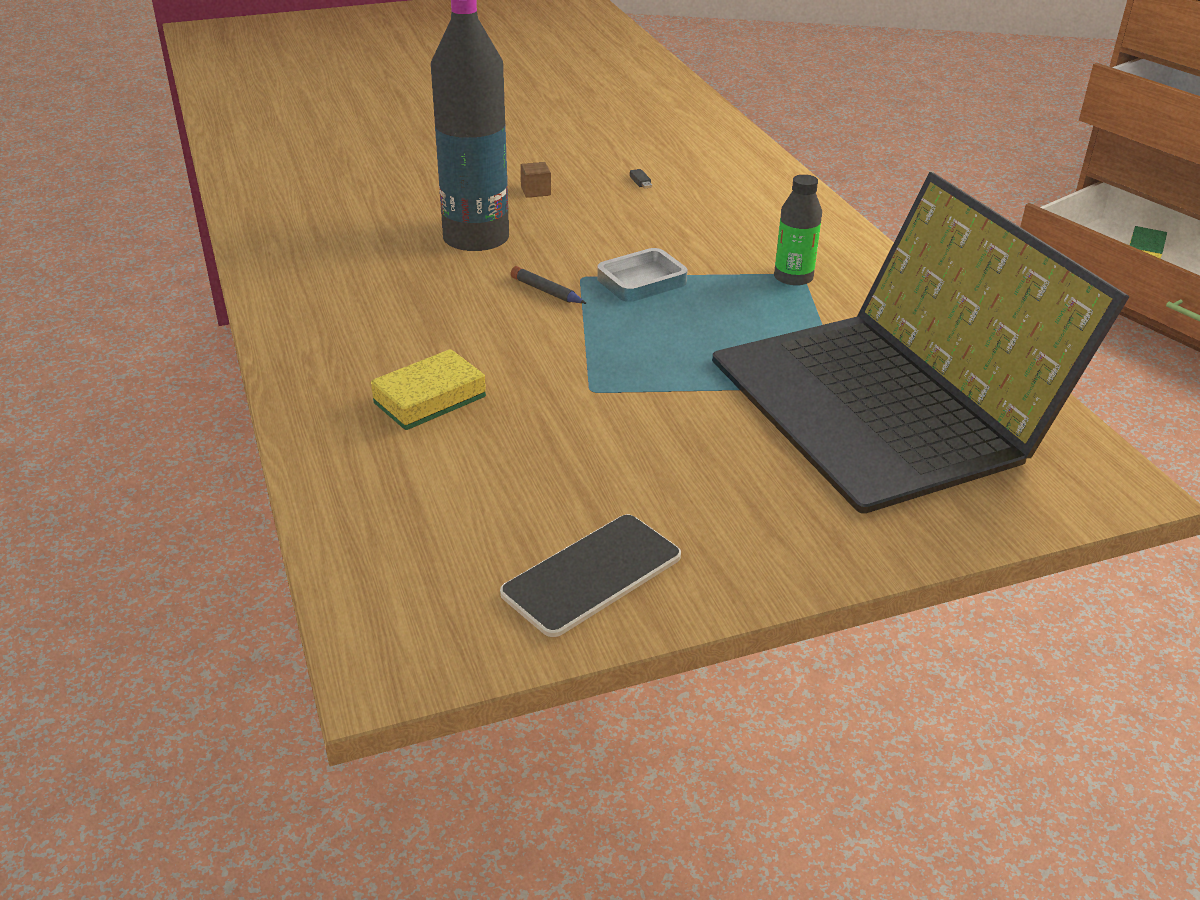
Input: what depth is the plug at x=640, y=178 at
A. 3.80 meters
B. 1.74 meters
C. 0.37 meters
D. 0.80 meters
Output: B
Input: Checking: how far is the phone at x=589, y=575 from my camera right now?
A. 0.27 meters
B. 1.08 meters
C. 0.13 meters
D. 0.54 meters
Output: B
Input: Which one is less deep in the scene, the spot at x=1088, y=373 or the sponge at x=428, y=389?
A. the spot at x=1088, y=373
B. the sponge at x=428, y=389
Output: B
